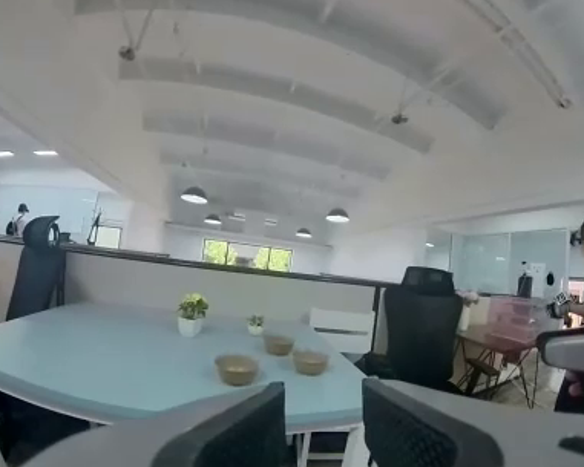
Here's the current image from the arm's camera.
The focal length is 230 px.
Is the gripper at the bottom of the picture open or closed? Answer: The gripper is open, with a gap between its two fingers.
Does point <149, 135> or the black office chair at pixel <419, 326> sit farther from the camera? Answer: point <149, 135>
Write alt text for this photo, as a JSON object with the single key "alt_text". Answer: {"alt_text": "A robot gripper's view of an office with a pale blue table holding potted plants and bowls, beneath a high white ceiling with hanging lamps."}
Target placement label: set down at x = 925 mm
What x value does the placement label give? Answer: The label gives an x value of 925 mm.
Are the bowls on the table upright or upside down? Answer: The bowls are upright.
what's the real distance point <215, 374> to the black office chair at pixel <419, 326>
Use mm. Number only. Answer: 1163
